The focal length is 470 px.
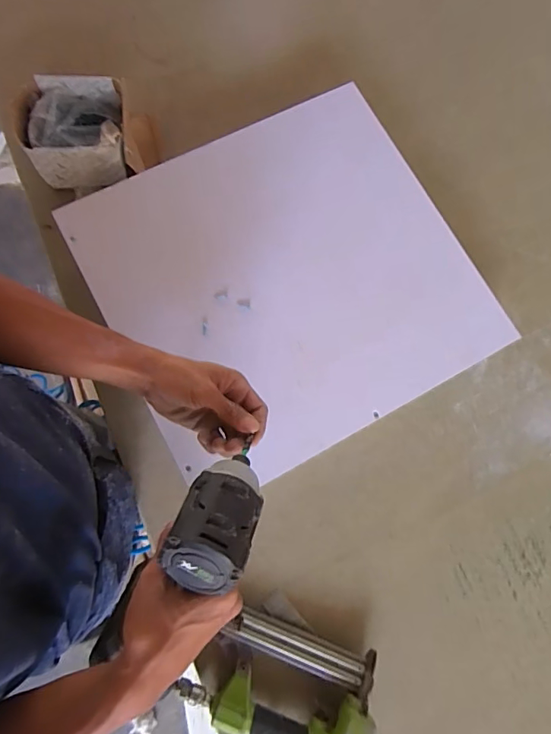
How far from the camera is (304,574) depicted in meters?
0.650

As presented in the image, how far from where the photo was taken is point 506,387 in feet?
2.365

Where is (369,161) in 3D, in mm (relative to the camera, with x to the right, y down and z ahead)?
(138, -303, 683)

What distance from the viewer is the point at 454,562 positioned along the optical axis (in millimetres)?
659

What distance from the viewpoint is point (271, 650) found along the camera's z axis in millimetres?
603

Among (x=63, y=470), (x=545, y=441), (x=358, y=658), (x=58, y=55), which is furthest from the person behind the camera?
(x=58, y=55)

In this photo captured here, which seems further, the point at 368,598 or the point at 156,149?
the point at 156,149

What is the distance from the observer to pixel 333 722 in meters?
0.589

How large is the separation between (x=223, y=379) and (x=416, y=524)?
0.373 meters

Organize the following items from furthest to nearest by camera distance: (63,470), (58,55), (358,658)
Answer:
(58,55), (358,658), (63,470)

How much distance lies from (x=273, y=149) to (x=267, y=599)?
62.7 cm

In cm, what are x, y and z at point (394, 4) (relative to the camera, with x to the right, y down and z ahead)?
(21.9, -66.7, 84.8)

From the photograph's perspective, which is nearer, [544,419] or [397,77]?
[544,419]

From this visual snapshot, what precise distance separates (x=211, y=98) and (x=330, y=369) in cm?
50.0

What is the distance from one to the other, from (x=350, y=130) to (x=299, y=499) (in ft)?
1.782

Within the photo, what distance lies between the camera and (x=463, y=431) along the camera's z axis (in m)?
0.704

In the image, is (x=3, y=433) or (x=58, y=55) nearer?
(x=3, y=433)

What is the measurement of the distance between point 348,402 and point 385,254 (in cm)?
21.6

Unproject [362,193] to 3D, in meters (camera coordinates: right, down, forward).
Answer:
(0.126, -0.251, 0.674)

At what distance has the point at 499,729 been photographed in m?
0.630

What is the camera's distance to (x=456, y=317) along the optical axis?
2.151 ft

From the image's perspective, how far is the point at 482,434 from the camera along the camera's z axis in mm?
706

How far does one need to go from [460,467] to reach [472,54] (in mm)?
718
